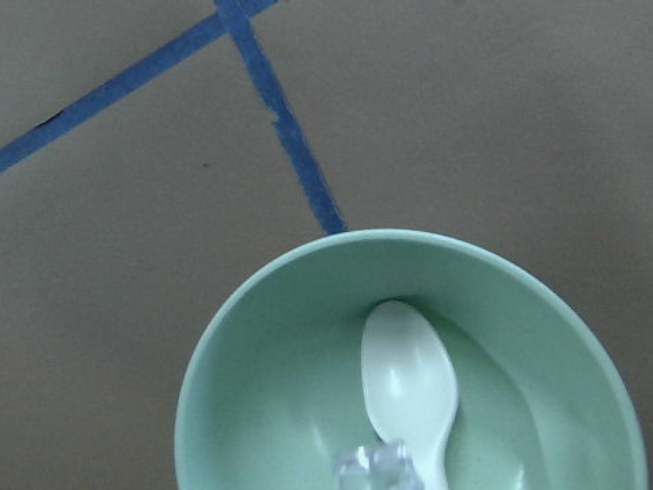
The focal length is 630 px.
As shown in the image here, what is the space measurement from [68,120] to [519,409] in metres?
0.216

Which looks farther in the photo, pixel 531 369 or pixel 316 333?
pixel 316 333

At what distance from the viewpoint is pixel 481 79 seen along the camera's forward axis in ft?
0.733

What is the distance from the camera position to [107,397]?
0.271 meters

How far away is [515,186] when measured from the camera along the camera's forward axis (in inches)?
8.74

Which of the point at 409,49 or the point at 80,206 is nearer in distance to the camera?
the point at 409,49

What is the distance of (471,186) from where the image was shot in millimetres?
226

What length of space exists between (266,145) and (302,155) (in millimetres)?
15

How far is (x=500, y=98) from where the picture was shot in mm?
222

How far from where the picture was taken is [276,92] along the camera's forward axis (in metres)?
0.245

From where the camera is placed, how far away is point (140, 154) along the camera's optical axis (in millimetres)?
263

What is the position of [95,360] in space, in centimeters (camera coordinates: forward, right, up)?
(27.2, -9.9, -4.9)

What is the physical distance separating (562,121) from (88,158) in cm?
19.2

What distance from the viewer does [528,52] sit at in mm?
218

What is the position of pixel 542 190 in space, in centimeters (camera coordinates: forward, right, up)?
(21.9, 7.6, 1.9)

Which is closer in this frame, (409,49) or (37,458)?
(409,49)

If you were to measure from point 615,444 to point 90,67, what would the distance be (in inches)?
9.52

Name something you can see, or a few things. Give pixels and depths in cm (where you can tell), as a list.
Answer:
- clear ice cube (375, 489)
- spoon (409, 380): 21.9 cm
